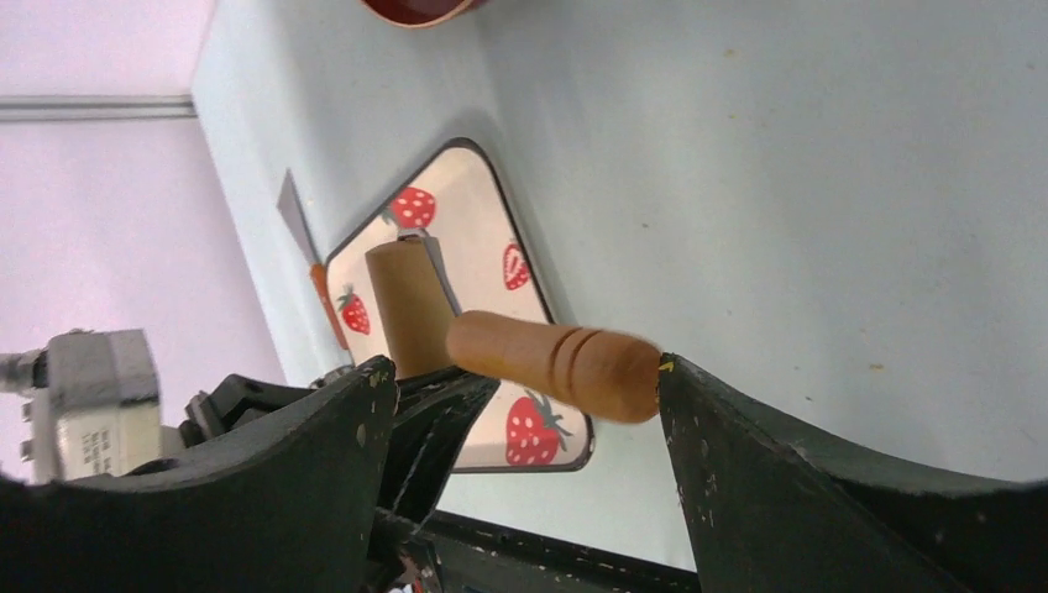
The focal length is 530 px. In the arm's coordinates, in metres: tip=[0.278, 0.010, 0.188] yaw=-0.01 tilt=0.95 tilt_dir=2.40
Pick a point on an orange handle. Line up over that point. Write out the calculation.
Orange handle: at (591, 367)
Spot straight below the gripper: (598, 330)
Offset right in the image: about 0.004 m
Offset up in the image: about -0.009 m
Image right, in the arm's axes = (cos(yaw), sin(yaw)) = (cos(-0.01), sin(-0.01)) = (1.000, -0.010)
Image up, in the arm's axes = (-sin(yaw), cos(yaw)) = (0.010, 1.000)
Move = offset right * image right + offset up * image up = 0.004 * (1.000, -0.010) + (-0.009) * (0.010, 1.000) = (0.004, -0.009) m
Target = tip + move = (0.278, 0.010) + (0.004, -0.009) = (0.282, 0.001) m
Length of the move = sqrt(0.004^2 + (-0.009)^2) = 0.010 m
Lined up before the move (within 0.02 m)? 0.010 < 0.02, so yes
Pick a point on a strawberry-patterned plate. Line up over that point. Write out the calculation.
Strawberry-patterned plate: at (533, 433)
Spot straight below the gripper: (598, 330)
Offset right in the image: about -0.176 m
Offset up in the image: about -0.180 m
Image right, in the arm's axes = (cos(yaw), sin(yaw)) = (cos(-0.01), sin(-0.01)) = (1.000, -0.010)
Image up, in the arm's axes = (-sin(yaw), cos(yaw)) = (0.010, 1.000)
Move = offset right * image right + offset up * image up = -0.176 * (1.000, -0.010) + (-0.180) * (0.010, 1.000) = (-0.178, -0.178) m
Target = tip + move = (0.278, 0.010) + (-0.178, -0.178) = (0.100, -0.168) m
Length of the move = sqrt((-0.178)^2 + (-0.178)^2) = 0.252 m
Lined up before the move (within 0.02 m)? 0.252 >= 0.02, so no
